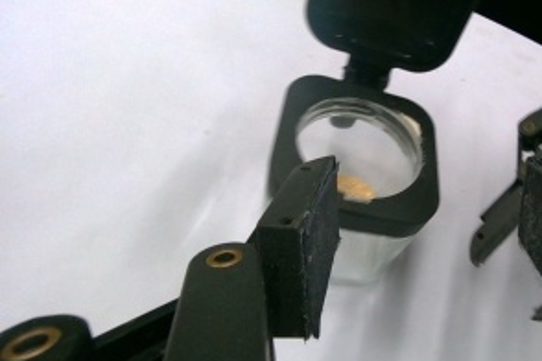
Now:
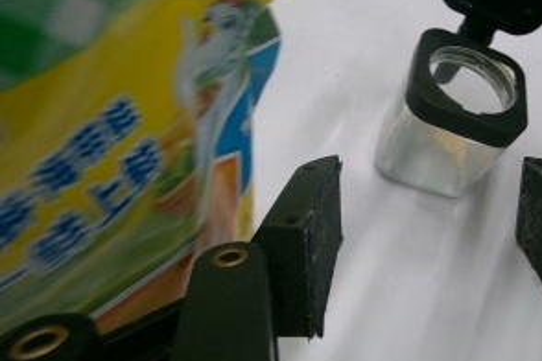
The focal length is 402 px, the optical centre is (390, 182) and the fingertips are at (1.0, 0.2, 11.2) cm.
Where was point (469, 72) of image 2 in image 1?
[366, 126]
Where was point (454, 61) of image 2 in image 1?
[343, 113]
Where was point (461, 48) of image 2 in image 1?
[348, 99]
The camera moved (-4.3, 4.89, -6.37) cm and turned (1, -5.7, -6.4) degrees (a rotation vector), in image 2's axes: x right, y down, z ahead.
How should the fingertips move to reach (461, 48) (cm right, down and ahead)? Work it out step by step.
Match in image 1: (348, 99)
Lens distortion: small
Corrected for the turn = (348, 99) rotated by (-1, 5.7, 6.4) degrees = (397, 105)
Parallax in x = 397 - 461 = -64 px
Pixels from centre = 397 - 390 = 7 px
Depth = (focal length * move right - pixels from centre * move ahead) / parallax = (402 * (-4.3) - 7 * (-6.37)) / (-64) = (-1728.6 - (-44.59)) / (-64) = -1684.01 / (-64) = 26.3 cm
Right of the camera = (x - centre x) * depth / focal length = (461 - 390) * 26.3 / 402 = 4.6 cm
Down from the camera = (y - centre y) * depth / focal length = (48 - 182) * 26.3 / 402 = -8.8 cm
From the fingertips = (right, down, depth) - fingertips = (4.6, -8.8, 26.3) - (1.0, 0.2, 11.2) = (3.6, -9.0, 15.1) cm
Between the fingers? no
